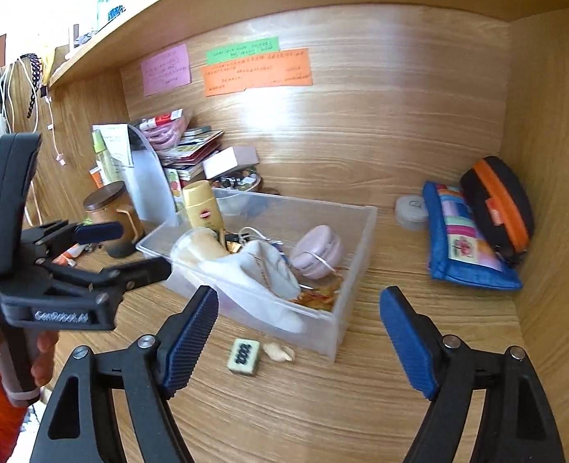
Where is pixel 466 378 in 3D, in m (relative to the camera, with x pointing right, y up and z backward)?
(0.051, -0.043, -0.049)

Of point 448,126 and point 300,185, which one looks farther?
point 300,185

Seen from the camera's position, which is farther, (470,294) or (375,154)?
(375,154)

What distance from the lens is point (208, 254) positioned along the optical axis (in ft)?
0.887

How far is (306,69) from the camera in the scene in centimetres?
33.8

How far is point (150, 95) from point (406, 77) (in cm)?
52.0

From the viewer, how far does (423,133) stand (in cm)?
32.9

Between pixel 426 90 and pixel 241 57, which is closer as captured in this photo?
pixel 426 90

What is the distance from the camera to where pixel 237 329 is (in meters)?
0.261

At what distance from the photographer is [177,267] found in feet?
0.824

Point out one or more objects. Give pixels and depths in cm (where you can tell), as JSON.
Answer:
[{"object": "pink round case", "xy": [317, 251], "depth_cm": 26.3}, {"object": "mahjong tile", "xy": [244, 357], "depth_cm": 21.6}, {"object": "white cloth", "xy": [260, 269], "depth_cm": 23.8}, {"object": "brown lidded mug", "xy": [115, 216]}, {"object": "blue pouch", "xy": [464, 241], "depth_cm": 23.5}, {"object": "black-orange case", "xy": [501, 204], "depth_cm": 20.2}]

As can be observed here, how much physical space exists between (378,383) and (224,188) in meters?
0.336

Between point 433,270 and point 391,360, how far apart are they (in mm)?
109

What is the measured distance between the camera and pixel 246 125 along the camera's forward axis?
0.434 meters

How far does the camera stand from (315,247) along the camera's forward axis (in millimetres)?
266

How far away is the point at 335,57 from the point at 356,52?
0.110ft

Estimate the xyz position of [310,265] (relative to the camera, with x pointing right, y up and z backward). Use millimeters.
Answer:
(27, -37, -269)

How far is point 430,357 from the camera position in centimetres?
6.1
